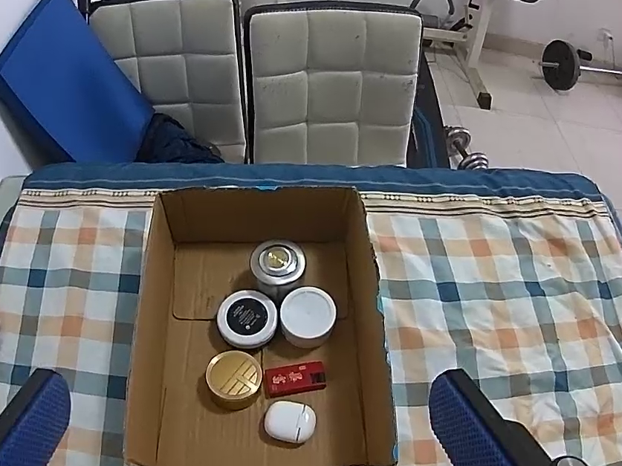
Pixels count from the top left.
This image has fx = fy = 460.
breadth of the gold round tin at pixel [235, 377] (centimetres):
6.6
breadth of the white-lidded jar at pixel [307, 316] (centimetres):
6.8
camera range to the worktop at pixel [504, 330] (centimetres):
53.7
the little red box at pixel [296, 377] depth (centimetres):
51.2
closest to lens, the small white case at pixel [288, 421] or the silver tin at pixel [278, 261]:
small white case
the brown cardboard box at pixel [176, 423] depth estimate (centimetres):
49.1
